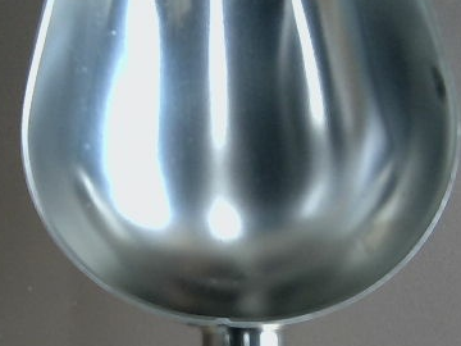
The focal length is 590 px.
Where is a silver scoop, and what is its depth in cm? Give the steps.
Location: (238, 127)
Edge pixels: (67, 252), (414, 252)
Size in pixels = 414 - 67 = 347 px
Actual size ≈ 8.7 cm
Depth = focal length * actual size / size in pixels = 590 * 8.7 / 347 = 14.8 cm
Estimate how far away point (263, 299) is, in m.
0.143
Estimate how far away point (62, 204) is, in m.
0.143
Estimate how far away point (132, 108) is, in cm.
14.9
